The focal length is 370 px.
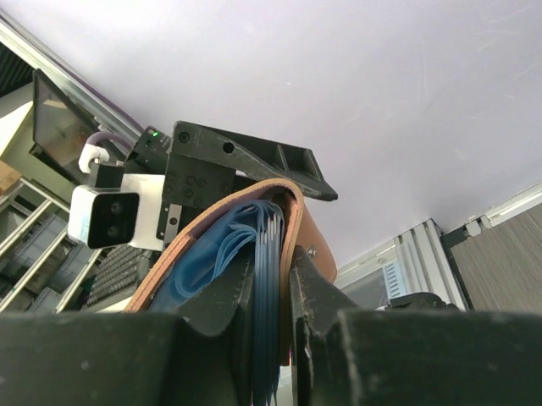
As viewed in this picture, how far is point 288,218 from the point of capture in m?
0.131

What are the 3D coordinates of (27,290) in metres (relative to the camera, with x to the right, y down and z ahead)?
(-2.262, 0.816, 3.418)

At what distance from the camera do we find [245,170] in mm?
245

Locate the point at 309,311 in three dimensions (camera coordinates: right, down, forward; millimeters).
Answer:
(8, 24, 79)

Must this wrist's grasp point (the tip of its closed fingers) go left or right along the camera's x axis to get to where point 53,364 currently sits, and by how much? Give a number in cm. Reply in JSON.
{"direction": "left", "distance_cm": 1.9}

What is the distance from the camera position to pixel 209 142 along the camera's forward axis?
0.818 feet

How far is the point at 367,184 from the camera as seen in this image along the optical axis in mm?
723

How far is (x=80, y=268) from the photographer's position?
3824mm

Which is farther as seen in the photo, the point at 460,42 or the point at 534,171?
the point at 534,171

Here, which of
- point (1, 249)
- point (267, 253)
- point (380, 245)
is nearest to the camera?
point (267, 253)

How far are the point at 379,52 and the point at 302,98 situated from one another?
0.143 metres

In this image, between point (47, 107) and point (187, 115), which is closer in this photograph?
point (47, 107)

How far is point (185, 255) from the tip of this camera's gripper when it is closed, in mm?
37

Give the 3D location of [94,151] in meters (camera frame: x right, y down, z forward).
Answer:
(-0.129, -0.037, 0.270)

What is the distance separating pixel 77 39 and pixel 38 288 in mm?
3607

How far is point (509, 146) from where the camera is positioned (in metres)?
0.641

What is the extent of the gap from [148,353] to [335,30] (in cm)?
60.6

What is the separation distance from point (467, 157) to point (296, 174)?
1.783ft

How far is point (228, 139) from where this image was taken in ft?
0.824

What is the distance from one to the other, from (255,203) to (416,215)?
0.694 meters

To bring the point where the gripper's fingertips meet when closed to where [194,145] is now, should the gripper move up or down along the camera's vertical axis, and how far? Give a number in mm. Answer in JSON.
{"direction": "up", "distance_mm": 59}

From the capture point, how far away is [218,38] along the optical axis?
588 millimetres

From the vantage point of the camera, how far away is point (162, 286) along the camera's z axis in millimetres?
122

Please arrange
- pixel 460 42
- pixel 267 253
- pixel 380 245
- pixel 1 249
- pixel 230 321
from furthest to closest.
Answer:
pixel 1 249 > pixel 380 245 > pixel 460 42 > pixel 267 253 > pixel 230 321

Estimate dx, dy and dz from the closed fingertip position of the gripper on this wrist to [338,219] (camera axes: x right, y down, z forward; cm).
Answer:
(14.5, 1.6, 63.6)

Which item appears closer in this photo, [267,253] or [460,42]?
[267,253]

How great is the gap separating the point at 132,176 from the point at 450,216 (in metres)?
0.671
